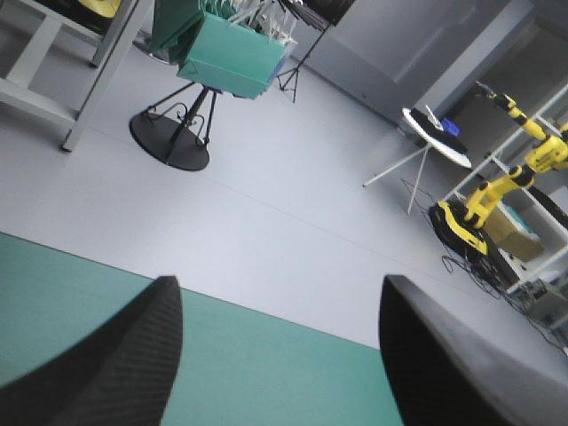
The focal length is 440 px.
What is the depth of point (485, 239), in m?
4.31
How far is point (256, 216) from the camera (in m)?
2.56
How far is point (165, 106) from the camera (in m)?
2.97
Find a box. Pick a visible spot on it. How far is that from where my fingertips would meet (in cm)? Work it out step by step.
Where the fingertips would meet: pixel (286, 306), depth: about 12.0 cm
Box: pixel (511, 235), depth: about 419.0 cm
Forward = object depth - fingertip depth = 419.0 - 12.0 = 407.0 cm
Right of the fingertips: about 218.3 cm
Down from the fingertips: about 38.8 cm
Distance = sqrt(forward^2 + right^2 + down^2) = sqrt(407.0^2 + 218.3^2 + 38.8^2) = 463.5 cm
